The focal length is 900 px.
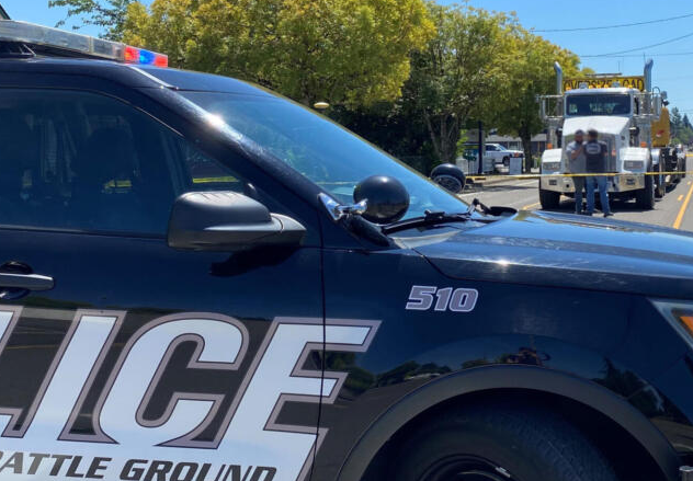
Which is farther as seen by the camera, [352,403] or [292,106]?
[292,106]

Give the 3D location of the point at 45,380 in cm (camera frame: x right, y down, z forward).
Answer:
(-91, 43, 295)

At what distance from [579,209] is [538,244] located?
1558 cm

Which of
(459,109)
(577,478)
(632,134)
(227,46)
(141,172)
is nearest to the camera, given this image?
(577,478)

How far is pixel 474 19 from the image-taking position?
151ft

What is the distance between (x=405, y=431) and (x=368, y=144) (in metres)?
1.69

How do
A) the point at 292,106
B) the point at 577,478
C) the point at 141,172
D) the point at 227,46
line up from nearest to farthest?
the point at 577,478, the point at 141,172, the point at 292,106, the point at 227,46

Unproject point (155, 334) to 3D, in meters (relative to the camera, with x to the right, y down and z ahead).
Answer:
(-0.57, 0.28, 2.85)

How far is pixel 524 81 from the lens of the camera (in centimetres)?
5371

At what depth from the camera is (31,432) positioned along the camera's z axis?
2982 millimetres

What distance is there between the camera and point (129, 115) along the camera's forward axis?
314cm

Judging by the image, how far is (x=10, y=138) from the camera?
10.5 ft

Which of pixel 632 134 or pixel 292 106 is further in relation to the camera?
pixel 632 134

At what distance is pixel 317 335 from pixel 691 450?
3.70ft

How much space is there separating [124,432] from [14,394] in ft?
1.22

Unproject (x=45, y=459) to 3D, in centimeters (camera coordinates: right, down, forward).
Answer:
(-92, 67, 298)

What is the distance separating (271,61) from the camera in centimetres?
3042

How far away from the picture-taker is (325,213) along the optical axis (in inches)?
112

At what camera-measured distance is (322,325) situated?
273cm

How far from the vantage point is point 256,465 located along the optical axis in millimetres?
2808

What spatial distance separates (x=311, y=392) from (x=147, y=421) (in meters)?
0.52

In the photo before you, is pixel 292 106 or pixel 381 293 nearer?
pixel 381 293

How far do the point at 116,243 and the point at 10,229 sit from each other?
0.38m
